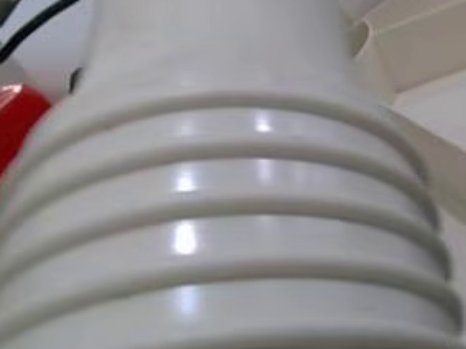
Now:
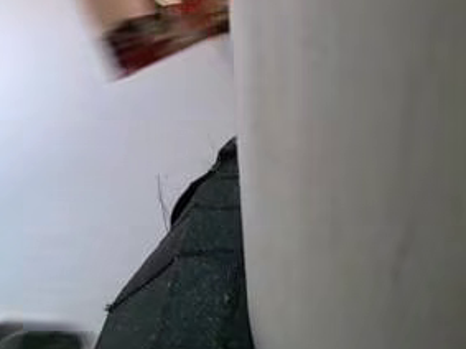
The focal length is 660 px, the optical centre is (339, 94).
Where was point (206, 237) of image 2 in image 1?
on the gripper
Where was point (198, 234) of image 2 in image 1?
on the gripper
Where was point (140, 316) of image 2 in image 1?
on the gripper
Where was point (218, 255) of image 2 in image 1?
on the gripper
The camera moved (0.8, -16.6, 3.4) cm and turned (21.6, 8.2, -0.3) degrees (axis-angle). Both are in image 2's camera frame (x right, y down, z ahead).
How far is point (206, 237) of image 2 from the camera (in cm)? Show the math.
Match in image 1: it moves with the camera, so can't triangulate
Depth by eye ≈ 6.9 cm
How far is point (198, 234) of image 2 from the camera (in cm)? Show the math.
Match in image 1: it moves with the camera, so can't triangulate
Depth by eye ≈ 6.9 cm
